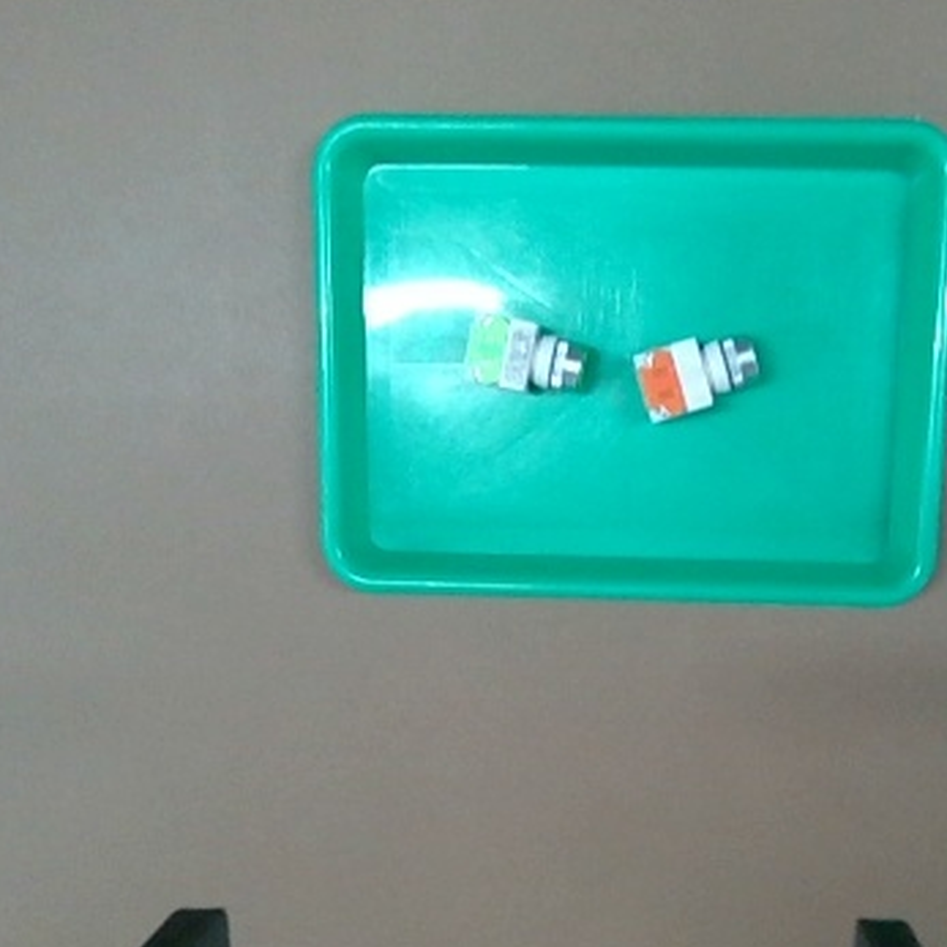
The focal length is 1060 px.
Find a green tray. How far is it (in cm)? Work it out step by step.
Position in the image: (803, 236)
Edge pixels: (322, 350), (946, 364)
Span in the image = √((946 - 322)² + (364 - 350)²) = 624 px
Actual span ≈ 33.6 cm
Depth = focal length × actual span / span in the image = 1060 × 33.6 / 624 = 57.1 cm
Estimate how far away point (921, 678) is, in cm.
61.3
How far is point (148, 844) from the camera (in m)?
0.65
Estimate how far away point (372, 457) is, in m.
0.60
